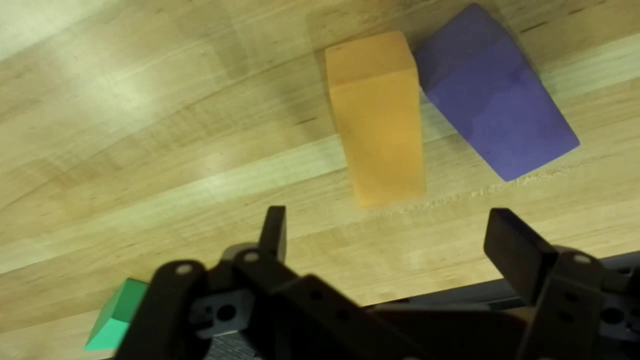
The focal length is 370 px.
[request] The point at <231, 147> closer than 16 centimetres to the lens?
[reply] no
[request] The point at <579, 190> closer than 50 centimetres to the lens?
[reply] yes
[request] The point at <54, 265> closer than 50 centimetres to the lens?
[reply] yes
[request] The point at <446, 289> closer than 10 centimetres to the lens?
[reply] no
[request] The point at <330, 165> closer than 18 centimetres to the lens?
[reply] no
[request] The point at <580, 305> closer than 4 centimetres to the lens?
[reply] no
